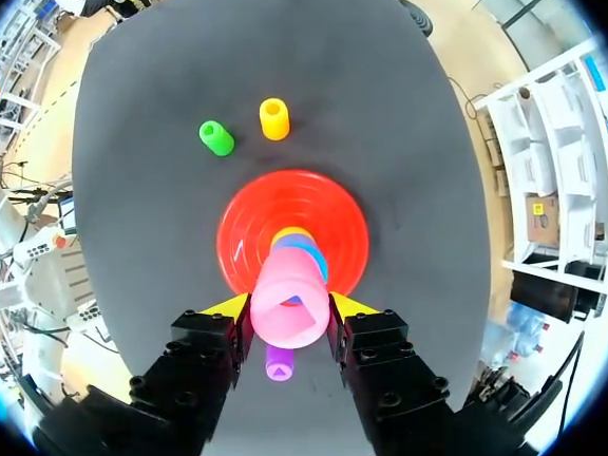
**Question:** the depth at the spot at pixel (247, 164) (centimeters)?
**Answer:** roughly 24.4 centimeters

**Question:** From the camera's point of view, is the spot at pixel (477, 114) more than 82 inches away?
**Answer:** nope

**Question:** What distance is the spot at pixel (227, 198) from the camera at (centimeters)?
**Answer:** roughly 24.6 centimeters

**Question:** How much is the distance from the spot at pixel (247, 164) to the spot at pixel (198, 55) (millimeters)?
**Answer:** roughly 201 millimeters

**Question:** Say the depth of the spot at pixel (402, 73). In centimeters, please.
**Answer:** roughly 24.2 centimeters

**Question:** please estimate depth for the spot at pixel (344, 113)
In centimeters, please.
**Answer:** roughly 24.5 centimeters

